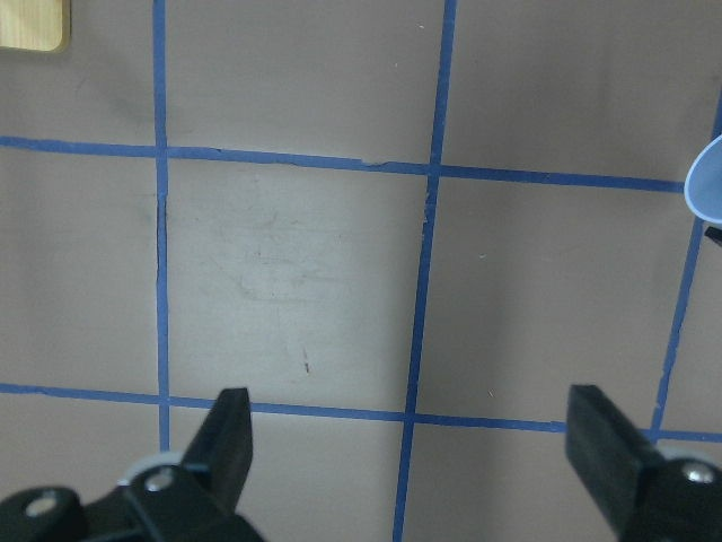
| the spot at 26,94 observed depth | 44.8 cm. |
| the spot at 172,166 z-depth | 46.0 cm. |
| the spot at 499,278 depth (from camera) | 47.9 cm. |
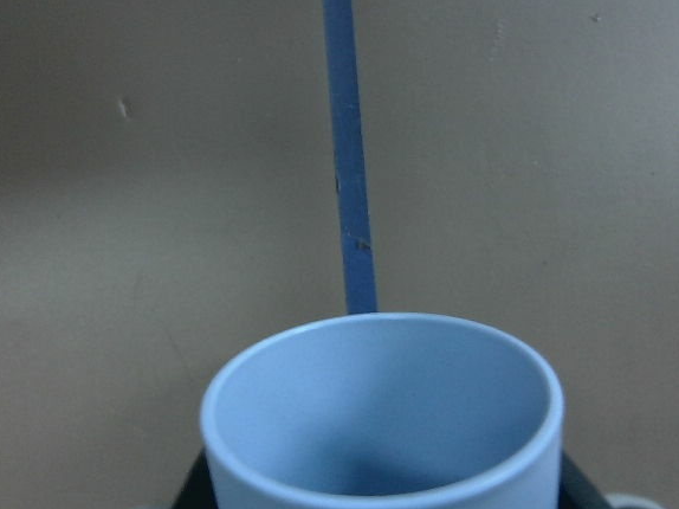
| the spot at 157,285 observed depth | 17.6 cm. |
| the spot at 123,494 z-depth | 17.0 cm. |
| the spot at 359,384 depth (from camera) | 16.4 cm. |
